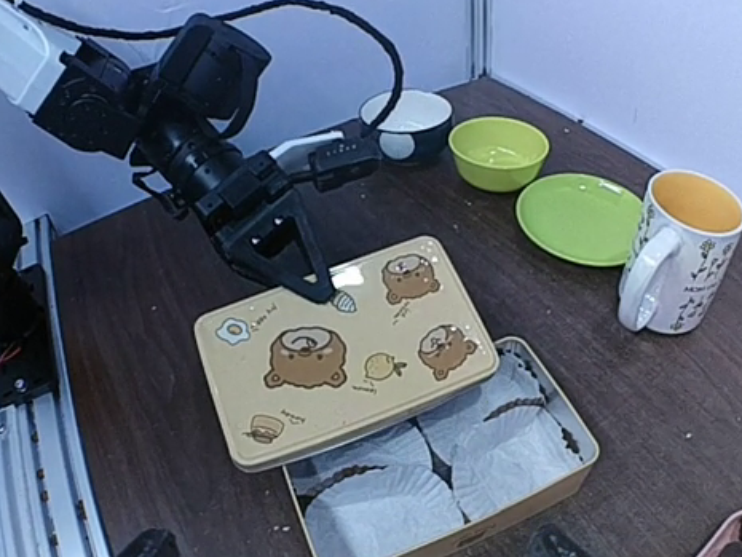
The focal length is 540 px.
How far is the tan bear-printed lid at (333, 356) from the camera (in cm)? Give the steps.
Real size ≈ 17.6 cm
Opposite edges: (214, 401), (472, 306)
Size in the image = √((472 - 214)² + (401 - 306)²) = 275 px
Depth = focal length × real size / size in the image = 540 × 17.6 / 275 = 34.6 cm
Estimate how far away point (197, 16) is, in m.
0.363
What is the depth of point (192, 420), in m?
0.414
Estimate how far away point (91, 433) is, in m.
0.410
